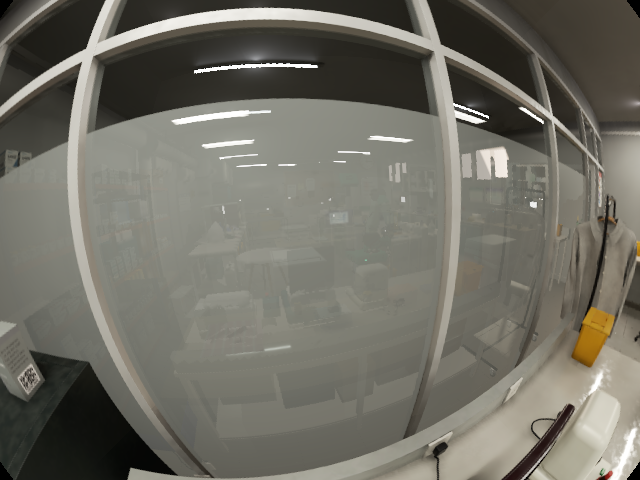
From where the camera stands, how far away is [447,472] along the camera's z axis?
34.6 centimetres

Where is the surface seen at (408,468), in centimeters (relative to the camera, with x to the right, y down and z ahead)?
(24.8, 63.9, 39.8)

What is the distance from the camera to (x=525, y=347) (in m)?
1.101

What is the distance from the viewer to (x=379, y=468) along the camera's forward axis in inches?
14.65

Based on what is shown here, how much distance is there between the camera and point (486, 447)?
1.236ft

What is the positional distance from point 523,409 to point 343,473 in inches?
26.58

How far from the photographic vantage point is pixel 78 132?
0.317 m

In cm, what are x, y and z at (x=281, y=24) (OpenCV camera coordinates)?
(-10.1, -56.3, 42.4)

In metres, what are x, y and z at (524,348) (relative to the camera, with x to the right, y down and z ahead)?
(1.481, 0.786, 1.108)

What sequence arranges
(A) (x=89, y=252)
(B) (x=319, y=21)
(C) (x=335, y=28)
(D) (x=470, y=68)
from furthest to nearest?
1. (D) (x=470, y=68)
2. (C) (x=335, y=28)
3. (B) (x=319, y=21)
4. (A) (x=89, y=252)

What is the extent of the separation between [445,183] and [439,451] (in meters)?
0.783

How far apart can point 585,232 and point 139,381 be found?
2.221 m

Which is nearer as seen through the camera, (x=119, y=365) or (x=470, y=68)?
(x=119, y=365)

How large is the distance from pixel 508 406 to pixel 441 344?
38.9cm

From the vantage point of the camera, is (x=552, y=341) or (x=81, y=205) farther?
(x=552, y=341)

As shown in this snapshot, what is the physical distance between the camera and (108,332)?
16.71 inches

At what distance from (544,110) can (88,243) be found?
205.5 cm

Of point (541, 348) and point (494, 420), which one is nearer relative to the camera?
point (494, 420)

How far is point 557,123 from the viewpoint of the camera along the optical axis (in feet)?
2.663

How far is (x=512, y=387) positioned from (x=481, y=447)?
0.761ft

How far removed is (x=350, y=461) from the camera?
39.3 cm

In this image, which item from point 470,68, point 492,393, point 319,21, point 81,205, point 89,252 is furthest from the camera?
point 470,68

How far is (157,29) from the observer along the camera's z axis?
32.0 cm
